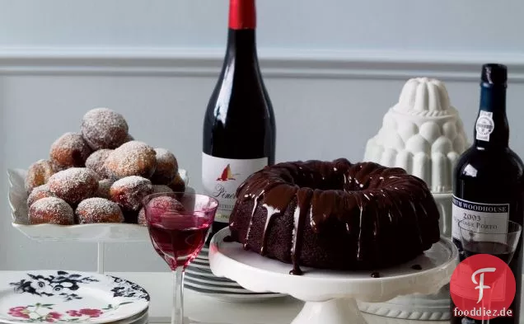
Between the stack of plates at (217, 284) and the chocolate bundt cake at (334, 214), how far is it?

Roughly 0.8 ft.

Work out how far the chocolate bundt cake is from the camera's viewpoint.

Roughly 4.3 ft from the viewpoint.

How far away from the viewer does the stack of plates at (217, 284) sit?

About 5.0 ft from the camera.

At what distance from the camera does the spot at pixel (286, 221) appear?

The camera is 4.4 ft from the spot at pixel (286, 221).

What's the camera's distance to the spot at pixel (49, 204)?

It's about 4.8 ft away.

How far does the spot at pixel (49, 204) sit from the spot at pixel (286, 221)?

Around 1.0 ft, point to point.

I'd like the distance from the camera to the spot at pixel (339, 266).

I'd estimate 4.4 ft.

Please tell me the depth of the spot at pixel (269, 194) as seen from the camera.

The camera is 4.5 ft from the spot at pixel (269, 194).

